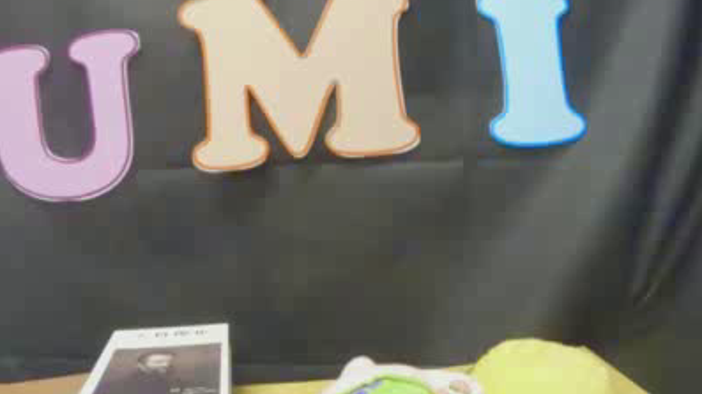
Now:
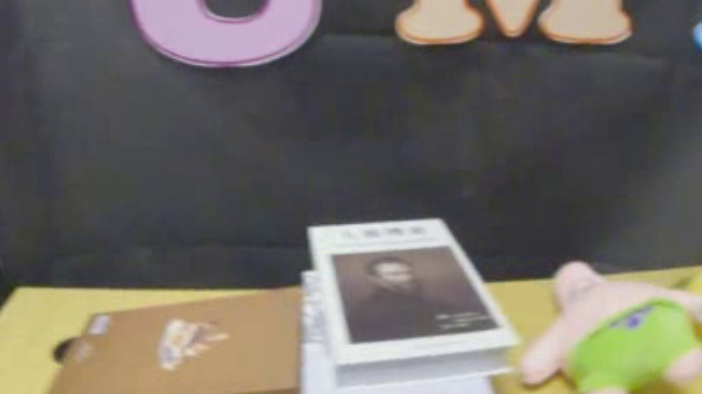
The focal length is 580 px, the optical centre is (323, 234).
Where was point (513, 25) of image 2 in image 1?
[298, 147]
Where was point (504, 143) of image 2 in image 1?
[307, 253]
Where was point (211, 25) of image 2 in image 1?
[53, 165]
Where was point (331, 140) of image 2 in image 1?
[151, 259]
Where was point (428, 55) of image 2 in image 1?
[229, 179]
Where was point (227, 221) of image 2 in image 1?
[73, 332]
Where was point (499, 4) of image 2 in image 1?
[282, 129]
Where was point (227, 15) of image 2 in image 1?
[64, 155]
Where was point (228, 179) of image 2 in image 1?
[71, 295]
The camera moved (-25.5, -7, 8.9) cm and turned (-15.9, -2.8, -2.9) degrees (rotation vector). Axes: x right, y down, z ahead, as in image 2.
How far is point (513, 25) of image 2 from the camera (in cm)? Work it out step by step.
In image 1: (298, 147)
Lens distortion: too large to triangulate
Estimated depth ≈ 77.5 cm
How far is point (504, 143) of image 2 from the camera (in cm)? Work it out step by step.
In image 1: (307, 253)
Lens distortion: too large to triangulate
Estimated depth ≈ 85.6 cm
